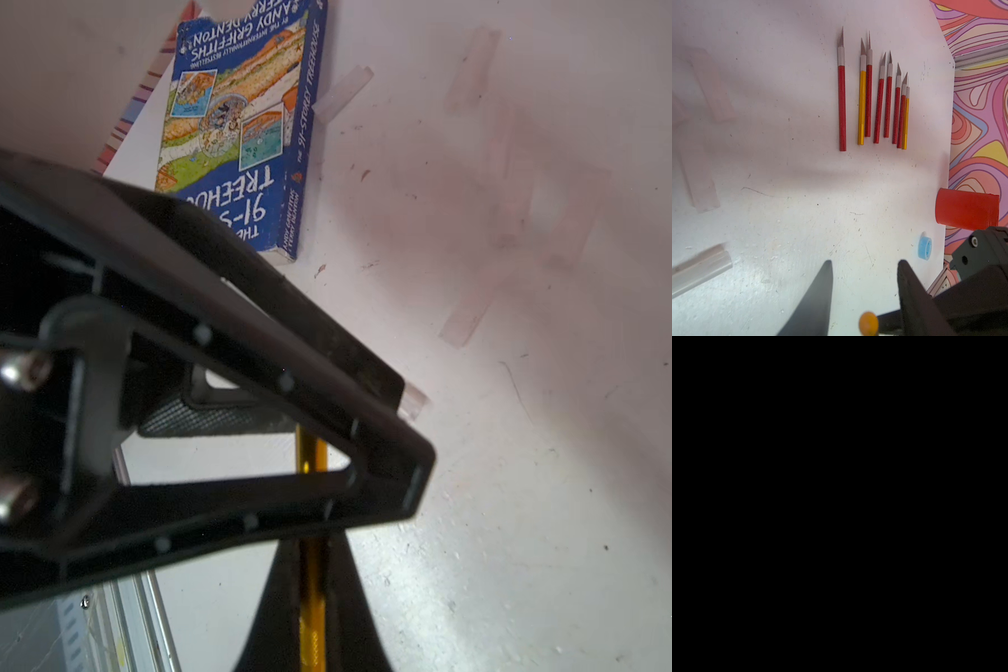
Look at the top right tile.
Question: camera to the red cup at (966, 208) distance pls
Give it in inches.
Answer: roughly 18.4 inches

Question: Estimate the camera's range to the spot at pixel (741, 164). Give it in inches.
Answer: roughly 6.2 inches

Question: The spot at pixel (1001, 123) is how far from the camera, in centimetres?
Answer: roughly 57.0 centimetres

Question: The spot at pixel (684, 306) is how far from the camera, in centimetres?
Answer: roughly 13.9 centimetres

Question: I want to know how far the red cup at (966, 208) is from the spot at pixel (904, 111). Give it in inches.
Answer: roughly 12.7 inches

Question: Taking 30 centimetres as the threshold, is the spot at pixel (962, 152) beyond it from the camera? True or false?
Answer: true

